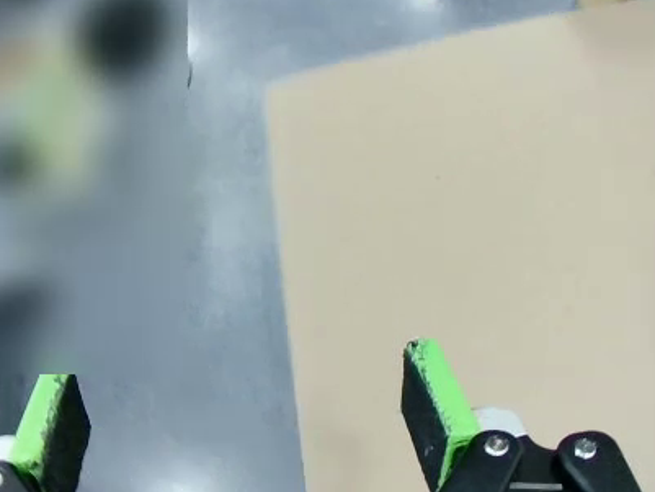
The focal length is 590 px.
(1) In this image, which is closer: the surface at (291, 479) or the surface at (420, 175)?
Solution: surface at (420, 175)
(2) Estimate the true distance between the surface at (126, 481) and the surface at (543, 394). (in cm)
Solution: 140.5
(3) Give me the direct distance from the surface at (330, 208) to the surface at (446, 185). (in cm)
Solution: 9.7
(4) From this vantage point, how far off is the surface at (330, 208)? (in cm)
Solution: 48.7
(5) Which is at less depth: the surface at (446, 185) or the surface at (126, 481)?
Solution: surface at (446, 185)
